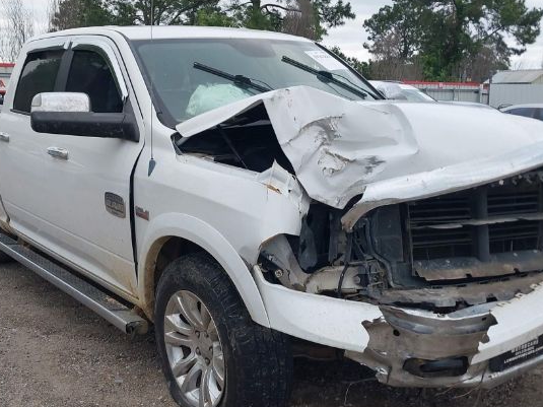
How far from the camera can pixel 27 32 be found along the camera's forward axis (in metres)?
33.9

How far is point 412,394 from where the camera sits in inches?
157

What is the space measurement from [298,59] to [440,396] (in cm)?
233

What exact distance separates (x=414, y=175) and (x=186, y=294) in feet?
4.08

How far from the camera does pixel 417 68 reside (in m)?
43.5

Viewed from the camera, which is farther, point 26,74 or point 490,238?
point 26,74

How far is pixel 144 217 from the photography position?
383 cm

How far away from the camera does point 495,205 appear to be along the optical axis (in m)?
3.36

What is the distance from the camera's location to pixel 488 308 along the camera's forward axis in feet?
10.1

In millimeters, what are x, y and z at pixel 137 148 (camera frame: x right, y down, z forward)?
(-722, -295, 3959)

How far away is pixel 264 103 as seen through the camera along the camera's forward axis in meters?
3.32

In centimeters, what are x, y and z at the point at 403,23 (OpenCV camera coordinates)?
(846, -1152, 4800)

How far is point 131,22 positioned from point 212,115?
92.8 feet

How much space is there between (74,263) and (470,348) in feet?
9.16

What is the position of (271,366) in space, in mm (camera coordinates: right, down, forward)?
(0, 728, 3250)

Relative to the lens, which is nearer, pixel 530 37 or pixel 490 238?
pixel 490 238

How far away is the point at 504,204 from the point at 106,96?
7.97 feet

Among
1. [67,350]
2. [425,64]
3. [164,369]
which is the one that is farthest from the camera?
[425,64]

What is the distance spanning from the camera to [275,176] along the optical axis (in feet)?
10.3

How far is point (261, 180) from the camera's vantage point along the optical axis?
316 centimetres

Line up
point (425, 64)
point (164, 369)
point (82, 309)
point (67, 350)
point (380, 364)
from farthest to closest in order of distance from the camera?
point (425, 64) → point (82, 309) → point (67, 350) → point (164, 369) → point (380, 364)

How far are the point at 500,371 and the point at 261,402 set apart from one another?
1051mm

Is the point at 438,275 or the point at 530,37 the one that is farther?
the point at 530,37
